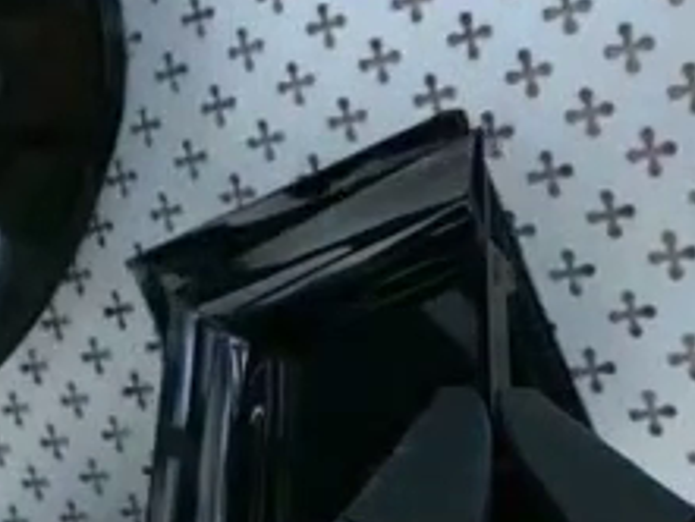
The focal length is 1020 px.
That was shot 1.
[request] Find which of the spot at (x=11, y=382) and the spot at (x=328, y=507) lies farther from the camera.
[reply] spot at (x=11, y=382)
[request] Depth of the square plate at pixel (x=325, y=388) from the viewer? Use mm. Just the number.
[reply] 142
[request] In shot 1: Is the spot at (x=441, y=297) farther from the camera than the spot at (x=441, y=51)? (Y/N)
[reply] N.
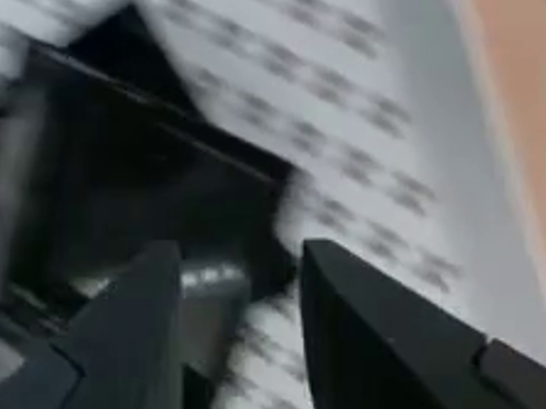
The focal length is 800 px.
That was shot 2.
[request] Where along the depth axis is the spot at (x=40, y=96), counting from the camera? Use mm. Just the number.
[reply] 154
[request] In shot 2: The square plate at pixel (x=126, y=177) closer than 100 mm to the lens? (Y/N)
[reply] N.
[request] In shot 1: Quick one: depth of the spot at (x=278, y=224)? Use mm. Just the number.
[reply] 157
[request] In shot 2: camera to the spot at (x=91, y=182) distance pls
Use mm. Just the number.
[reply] 156
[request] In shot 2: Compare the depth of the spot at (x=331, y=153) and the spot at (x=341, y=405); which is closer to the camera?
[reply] spot at (x=341, y=405)
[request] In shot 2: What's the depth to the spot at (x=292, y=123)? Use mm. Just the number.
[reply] 158
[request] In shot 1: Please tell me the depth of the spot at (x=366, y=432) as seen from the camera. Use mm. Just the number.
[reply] 139
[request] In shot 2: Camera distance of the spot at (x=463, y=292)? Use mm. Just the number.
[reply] 159
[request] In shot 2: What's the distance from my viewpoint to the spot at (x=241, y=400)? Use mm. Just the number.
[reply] 180
